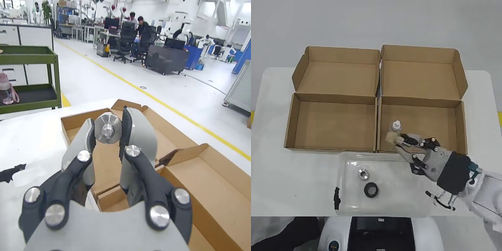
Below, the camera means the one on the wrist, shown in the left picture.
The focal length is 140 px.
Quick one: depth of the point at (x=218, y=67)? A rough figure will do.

Depth: 5.24 m.

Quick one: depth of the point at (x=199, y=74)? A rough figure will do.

Depth: 4.15 m.

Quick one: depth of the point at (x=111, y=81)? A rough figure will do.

Depth: 2.58 m.

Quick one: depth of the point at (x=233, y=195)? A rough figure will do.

Depth: 0.42 m.

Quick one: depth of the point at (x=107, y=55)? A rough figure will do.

Depth: 4.04 m.

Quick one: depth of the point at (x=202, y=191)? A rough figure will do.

Depth: 0.38 m.

